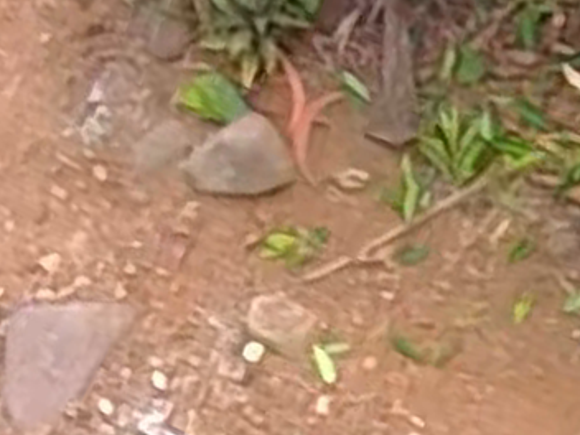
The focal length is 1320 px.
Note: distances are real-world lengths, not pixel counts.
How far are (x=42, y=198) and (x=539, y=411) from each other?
0.634 meters

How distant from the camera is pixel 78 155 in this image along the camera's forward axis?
1.606 m

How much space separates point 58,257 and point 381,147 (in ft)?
1.326

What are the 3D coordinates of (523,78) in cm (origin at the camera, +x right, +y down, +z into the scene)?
(28.4, -17.0, 161.5)

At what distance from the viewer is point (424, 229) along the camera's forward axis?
1538 millimetres

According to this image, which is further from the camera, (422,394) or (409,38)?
(409,38)

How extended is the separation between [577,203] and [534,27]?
24.2cm

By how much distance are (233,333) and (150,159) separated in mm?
244

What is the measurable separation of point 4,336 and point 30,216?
0.512 feet

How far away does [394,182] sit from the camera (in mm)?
1554

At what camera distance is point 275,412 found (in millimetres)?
1450

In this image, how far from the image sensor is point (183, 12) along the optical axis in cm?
161.3

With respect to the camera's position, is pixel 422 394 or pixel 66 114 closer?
pixel 422 394

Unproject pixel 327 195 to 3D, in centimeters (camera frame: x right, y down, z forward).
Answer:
(4.3, -2.6, 155.1)

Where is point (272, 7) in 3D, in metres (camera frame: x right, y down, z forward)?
(-0.020, -0.241, 1.508)

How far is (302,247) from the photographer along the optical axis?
5.038 ft

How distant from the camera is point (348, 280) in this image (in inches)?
59.87

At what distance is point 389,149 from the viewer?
1.565 m

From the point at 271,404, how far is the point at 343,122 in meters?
0.351

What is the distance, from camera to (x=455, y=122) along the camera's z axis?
1570mm
